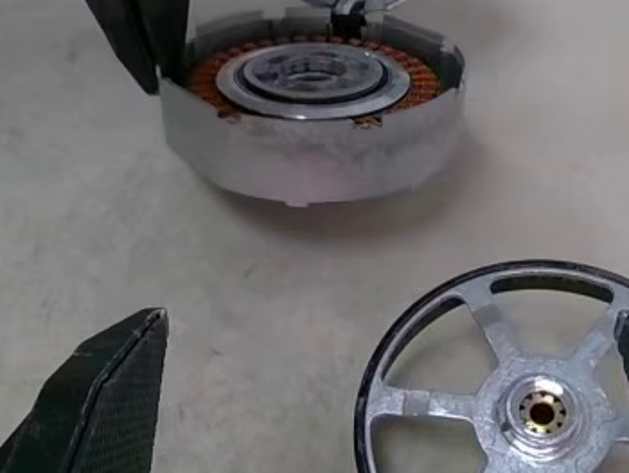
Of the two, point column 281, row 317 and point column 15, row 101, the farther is point column 15, row 101.
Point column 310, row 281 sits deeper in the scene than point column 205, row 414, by 2.5 cm.
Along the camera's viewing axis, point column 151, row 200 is 18.3 cm out.
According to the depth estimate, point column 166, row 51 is 20.1 cm from the camera.
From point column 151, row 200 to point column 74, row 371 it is 10.5 cm.
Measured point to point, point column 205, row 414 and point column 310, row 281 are 4.1 cm apart.
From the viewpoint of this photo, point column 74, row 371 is 8.1 cm away.
